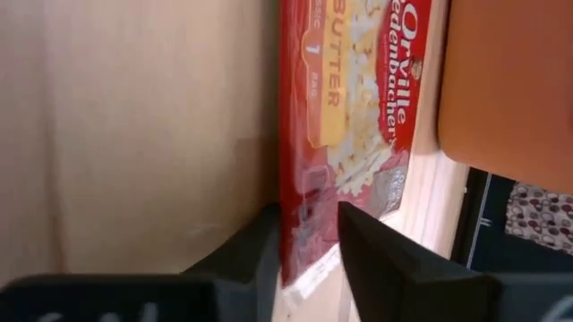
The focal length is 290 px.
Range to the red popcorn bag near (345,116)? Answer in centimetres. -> Roughly 10.7 centimeters.
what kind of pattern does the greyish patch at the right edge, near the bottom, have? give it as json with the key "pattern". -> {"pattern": "speckled"}
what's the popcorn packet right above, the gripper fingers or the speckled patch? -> the gripper fingers
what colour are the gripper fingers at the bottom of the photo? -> the gripper fingers are black.
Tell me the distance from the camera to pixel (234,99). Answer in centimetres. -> I'd say 8.5 centimeters.
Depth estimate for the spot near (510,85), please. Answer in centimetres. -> Depth: 16.9 centimeters.
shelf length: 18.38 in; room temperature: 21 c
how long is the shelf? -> the shelf is 18.38 in long.
